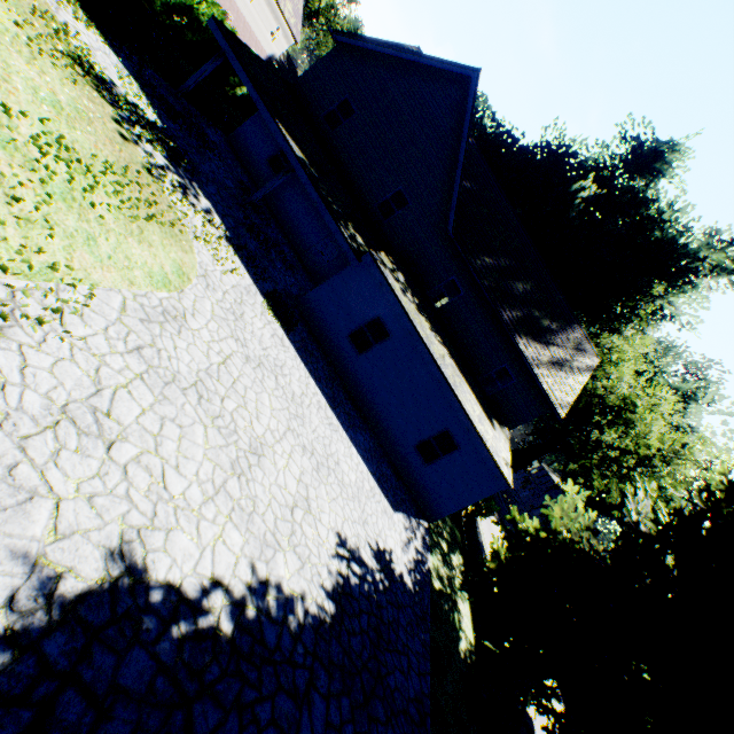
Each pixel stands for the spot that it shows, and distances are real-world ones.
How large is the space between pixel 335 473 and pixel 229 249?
733cm

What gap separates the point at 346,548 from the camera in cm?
805

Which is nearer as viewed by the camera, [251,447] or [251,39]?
[251,447]

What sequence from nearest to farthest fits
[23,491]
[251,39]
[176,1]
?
[23,491] → [176,1] → [251,39]

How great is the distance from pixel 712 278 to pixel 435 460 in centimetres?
2680

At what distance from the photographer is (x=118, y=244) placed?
261 inches

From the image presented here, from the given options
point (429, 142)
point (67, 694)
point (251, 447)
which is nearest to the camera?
point (67, 694)

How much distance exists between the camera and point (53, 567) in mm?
3389

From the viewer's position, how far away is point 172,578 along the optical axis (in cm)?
431

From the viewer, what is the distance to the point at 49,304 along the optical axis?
4777 millimetres

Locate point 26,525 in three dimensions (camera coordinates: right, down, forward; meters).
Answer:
(-3.13, 1.46, 3.38)

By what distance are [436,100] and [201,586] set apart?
2017 centimetres

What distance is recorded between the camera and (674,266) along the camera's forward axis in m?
26.4

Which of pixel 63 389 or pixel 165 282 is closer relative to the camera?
pixel 63 389

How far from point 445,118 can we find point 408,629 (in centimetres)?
1970

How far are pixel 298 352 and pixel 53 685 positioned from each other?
30.2ft

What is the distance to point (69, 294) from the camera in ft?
16.8

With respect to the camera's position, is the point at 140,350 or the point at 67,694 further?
the point at 140,350

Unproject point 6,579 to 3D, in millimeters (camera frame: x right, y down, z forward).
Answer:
(-3018, 1780, 3070)

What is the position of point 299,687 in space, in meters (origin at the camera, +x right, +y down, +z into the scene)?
(-0.93, 4.44, 5.08)

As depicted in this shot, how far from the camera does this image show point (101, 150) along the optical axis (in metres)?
7.76

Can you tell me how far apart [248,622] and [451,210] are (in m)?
17.1

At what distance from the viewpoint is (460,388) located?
47.5ft
